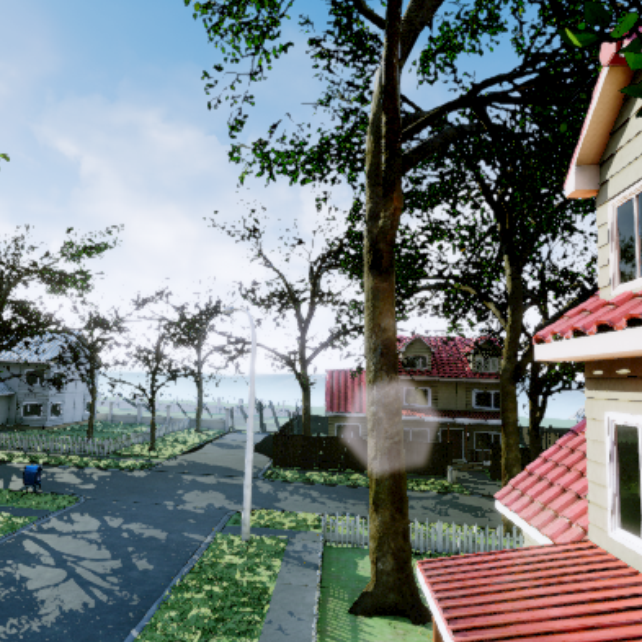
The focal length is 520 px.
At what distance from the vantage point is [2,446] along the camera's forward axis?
35.0 meters

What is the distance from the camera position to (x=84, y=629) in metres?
11.5

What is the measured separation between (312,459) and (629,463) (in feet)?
98.9

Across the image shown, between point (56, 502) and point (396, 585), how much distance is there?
1583 centimetres

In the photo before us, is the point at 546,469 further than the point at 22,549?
No

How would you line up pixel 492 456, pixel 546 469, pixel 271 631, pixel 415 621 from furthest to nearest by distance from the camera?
pixel 492 456, pixel 415 621, pixel 271 631, pixel 546 469

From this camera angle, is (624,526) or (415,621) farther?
(415,621)

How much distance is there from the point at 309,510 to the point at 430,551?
6786 mm

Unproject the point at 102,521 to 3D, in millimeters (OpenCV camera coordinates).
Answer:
(-8738, 7976, 19786)

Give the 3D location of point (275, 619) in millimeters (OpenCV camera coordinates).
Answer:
(-1182, 7253, 12619)

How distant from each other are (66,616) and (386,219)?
1307cm

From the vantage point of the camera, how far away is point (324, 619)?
1288 centimetres

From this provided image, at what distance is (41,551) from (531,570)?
1594 cm

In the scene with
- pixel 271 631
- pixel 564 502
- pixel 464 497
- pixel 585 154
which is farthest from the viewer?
pixel 464 497

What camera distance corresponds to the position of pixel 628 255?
6.22 meters

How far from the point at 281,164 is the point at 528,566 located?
18.7 metres

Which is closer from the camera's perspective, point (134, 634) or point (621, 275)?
point (621, 275)

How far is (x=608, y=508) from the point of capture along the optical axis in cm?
638

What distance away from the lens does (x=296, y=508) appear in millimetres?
24094

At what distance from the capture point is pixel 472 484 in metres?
32.6

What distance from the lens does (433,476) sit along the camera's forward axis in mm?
34558

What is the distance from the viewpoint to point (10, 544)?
16466mm

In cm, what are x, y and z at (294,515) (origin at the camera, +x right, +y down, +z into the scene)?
(-127, 846, 2271)
